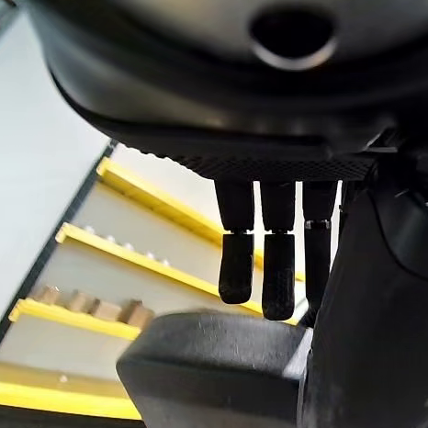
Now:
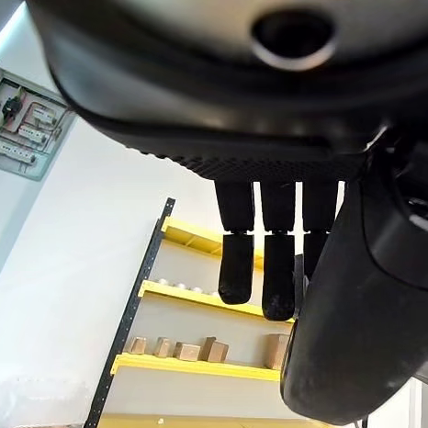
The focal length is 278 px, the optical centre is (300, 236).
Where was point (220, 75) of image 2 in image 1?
on the gripper
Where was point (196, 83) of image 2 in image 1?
on the gripper
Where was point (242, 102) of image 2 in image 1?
on the gripper
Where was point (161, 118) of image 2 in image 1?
on the gripper
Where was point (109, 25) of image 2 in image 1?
on the gripper
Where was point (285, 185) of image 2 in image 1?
on the gripper
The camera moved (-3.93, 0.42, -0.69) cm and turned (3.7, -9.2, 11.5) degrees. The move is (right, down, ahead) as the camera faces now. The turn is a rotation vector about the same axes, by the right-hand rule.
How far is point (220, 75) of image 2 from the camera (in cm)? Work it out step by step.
Match in image 1: it moves with the camera, so can't triangulate
Estimated depth ≈ 5.8 cm
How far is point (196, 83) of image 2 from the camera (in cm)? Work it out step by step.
Match in image 1: it moves with the camera, so can't triangulate
Estimated depth ≈ 5.9 cm
